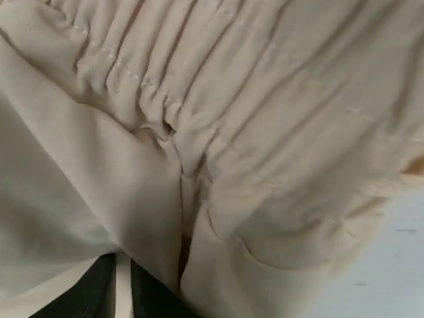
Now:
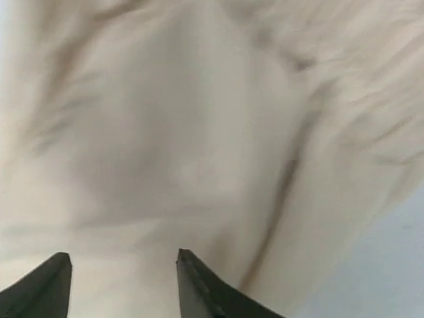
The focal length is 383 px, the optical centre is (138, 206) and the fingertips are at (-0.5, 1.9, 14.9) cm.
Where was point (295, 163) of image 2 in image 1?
[187, 241]
